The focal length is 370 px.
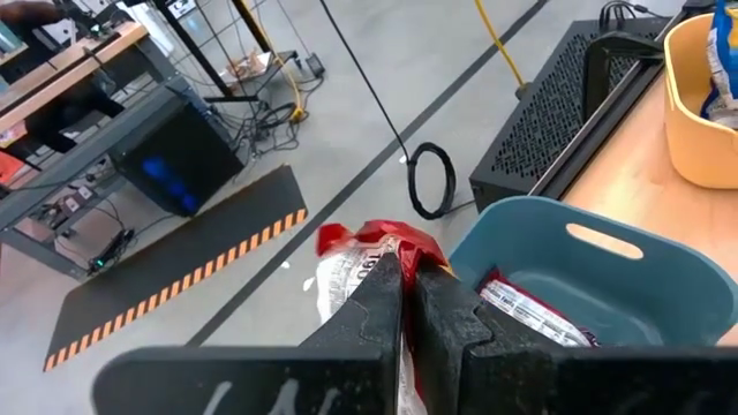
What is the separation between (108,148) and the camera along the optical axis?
6.152 ft

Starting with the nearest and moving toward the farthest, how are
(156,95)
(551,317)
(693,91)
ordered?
(551,317), (693,91), (156,95)

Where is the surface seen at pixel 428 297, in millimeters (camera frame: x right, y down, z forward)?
(12, 18, 79)

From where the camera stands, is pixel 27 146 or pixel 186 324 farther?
pixel 27 146

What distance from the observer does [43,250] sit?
77.51 inches

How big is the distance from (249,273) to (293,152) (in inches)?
30.61

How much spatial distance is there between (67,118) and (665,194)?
2.465 meters

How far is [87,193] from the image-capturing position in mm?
2181

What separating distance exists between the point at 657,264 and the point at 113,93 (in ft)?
7.941

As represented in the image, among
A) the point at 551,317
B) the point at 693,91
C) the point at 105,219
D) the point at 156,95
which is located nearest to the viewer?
the point at 551,317

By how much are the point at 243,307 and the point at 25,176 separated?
59.29 inches

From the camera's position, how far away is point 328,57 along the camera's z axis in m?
2.765

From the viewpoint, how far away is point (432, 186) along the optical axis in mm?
1511

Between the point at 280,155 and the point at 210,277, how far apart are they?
0.792 meters

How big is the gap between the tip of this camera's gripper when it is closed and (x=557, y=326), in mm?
178

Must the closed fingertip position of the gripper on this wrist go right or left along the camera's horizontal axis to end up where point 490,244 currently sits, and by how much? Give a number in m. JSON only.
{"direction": "right", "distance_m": 0.075}

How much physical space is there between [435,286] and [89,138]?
2367 mm

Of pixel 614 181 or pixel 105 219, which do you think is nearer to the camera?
pixel 614 181

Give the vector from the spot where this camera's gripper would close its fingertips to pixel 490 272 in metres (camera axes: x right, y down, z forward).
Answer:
(0.079, 0.027, 0.169)

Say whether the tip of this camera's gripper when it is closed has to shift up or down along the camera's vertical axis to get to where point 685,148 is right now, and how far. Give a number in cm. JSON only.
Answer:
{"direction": "up", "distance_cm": 6.7}

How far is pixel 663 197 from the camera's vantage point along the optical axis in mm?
301

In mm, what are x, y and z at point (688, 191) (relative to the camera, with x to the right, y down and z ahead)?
(253, -15, 295)

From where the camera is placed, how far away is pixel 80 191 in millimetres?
2177

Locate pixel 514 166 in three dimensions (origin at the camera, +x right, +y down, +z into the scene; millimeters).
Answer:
(272, -85, 711)

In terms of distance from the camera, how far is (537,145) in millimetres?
722

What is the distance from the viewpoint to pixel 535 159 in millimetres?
702

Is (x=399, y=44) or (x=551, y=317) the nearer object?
(x=551, y=317)
